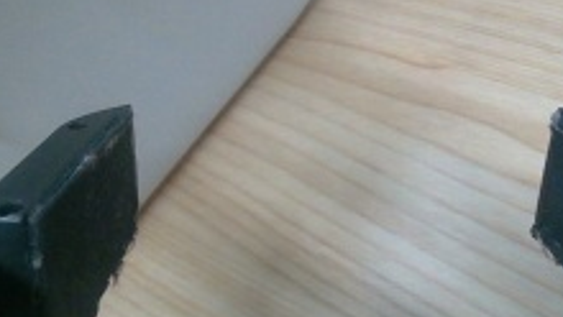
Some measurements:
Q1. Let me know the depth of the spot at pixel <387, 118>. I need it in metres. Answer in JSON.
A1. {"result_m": 0.168}

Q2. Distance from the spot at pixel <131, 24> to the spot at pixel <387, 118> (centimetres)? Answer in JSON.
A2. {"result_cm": 8.0}

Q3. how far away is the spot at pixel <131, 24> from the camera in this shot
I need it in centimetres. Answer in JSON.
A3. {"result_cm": 13.4}

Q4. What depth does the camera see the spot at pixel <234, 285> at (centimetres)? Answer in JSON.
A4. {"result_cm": 14.7}

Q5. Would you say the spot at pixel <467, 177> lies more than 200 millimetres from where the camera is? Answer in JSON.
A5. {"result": false}

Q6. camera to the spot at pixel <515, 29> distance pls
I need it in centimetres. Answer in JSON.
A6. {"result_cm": 17.8}

